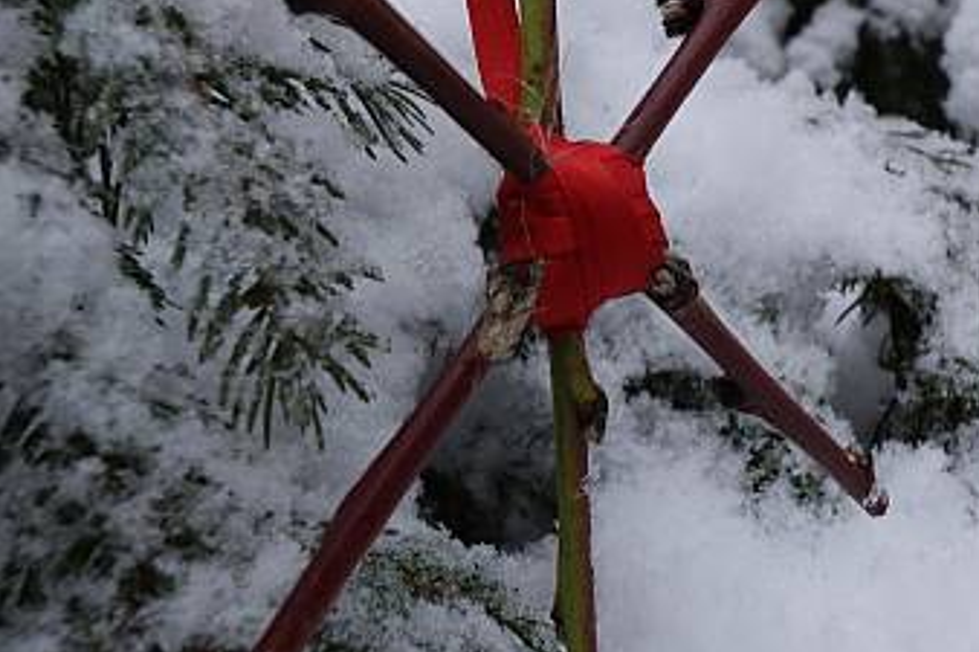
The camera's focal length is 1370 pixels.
How wide does the hand have to open to take the red ribbon at (583, 230) in metres? Tell me briefly.

Somewhere near 0.021 m.

Give the depth of the red ribbon at (583, 230) relative to the camera. Measure in metres. Tell me briefly.

Looks like 0.172 m.

